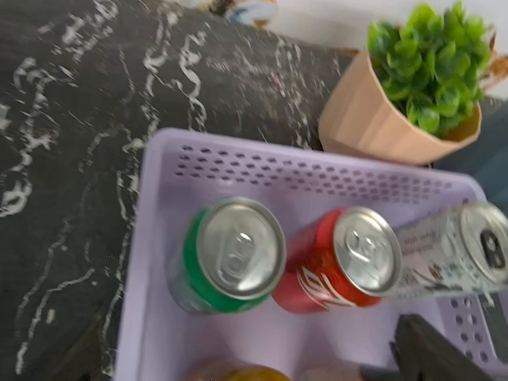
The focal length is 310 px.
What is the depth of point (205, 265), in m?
0.168
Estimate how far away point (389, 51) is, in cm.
27.2
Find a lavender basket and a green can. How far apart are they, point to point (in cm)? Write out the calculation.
Lavender basket: at (197, 167), depth ≈ 27.5 cm
Green can: at (228, 261), depth ≈ 17.4 cm
Offset in the image plane ≈ 5.8 cm
Depth offset = 27.5 - 17.4 = 10.1 cm
Distance = √(offset in the image plane² + depth offset²) = √(5.8² + 10.1²) = 11.6 cm
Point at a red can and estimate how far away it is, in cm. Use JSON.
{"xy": [344, 253], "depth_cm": 20.2}
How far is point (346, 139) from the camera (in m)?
0.330
